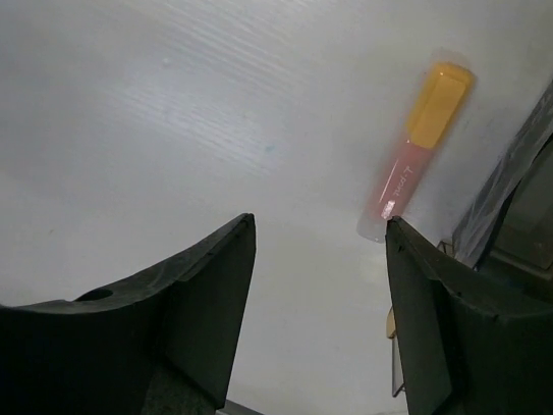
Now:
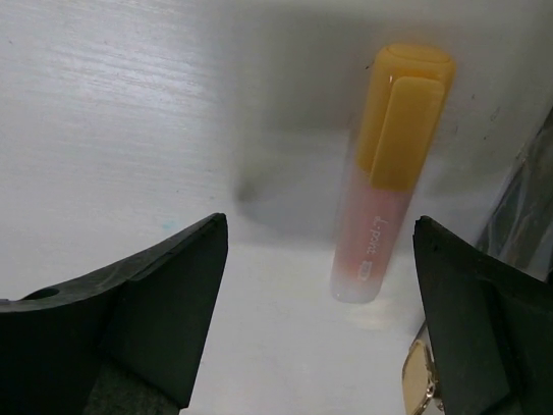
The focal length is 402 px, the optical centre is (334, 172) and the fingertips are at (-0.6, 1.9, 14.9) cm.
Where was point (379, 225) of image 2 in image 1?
[406, 174]
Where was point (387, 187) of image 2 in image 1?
[419, 144]
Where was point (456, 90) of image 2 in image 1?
[472, 97]
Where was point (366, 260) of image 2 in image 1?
[390, 200]
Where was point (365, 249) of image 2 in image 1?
[392, 191]
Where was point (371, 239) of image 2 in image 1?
[399, 183]
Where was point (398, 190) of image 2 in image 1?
[426, 147]
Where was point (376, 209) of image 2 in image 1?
[408, 160]
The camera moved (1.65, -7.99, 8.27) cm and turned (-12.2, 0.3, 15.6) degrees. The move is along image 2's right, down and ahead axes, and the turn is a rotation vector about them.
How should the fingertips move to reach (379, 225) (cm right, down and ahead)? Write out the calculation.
Same point in image 1: (406, 174)
Lens distortion: small
Without the rotation = (406, 174) rotated by (12.2, -0.3, -15.6) degrees = (392, 68)
Parallax in y = 68 - 225 = -157 px
Pixels from centre = 68 - 172 = -104 px
Depth = (focal length × move down - pixels from centre × move ahead) / parallax = (402 × (-7.99) - (-104) × 8.27) / (-157) = (-3211.98 - (-860.08)) / (-157) = -2351.9 / (-157) = 15.0 cm
Right of the camera = (x - centre x) × depth / focal length = (379 - 334) × 15.0 / 402 = 1.7 cm
Down from the camera = (y - centre y) × depth / focal length = (225 - 172) × 15.0 / 402 = 2.0 cm
From the fingertips = (right, down, depth) - fingertips = (1.7, 2.0, 15.0) - (-0.6, 1.9, 14.9) = (2.3, 0.1, 0.1) cm
Between the fingers? maybe
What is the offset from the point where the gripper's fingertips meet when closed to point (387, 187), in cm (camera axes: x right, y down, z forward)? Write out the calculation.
Same point in image 1: (419, 144)
Lens distortion: small
Without the rotation = (419, 144) rotated by (12.2, -0.3, -15.6) degrees = (397, 33)
Parallax in y = 33 - 187 = -154 px
Pixels from centre = 33 - 172 = -139 px
Depth = (focal length × move down - pixels from centre × move ahead) / parallax = (402 × (-7.99) - (-139) × 8.27) / (-154) = (-3211.98 - (-1149.53)) / (-154) = -2062.45 / (-154) = 13.4 cm
Right of the camera = (x - centre x) × depth / focal length = (387 - 334) × 13.4 / 402 = 1.8 cm
Down from the camera = (y - centre y) × depth / focal length = (187 - 172) × 13.4 / 402 = 0.5 cm
From the fingertips = (right, down, depth) - fingertips = (1.8, 0.5, 13.4) - (-0.6, 1.9, 14.9) = (2.4, -1.4, -1.5) cm
Between the fingers? no
